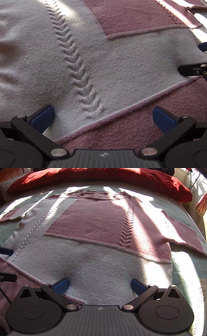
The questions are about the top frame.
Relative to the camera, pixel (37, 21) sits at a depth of 19.5cm.
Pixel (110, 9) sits 24.0cm from the camera.
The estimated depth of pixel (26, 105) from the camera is 13.7cm.
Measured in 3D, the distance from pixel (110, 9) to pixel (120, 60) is 10.9cm.
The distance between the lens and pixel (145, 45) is 21.3cm.
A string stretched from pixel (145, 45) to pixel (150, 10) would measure 10.9cm.
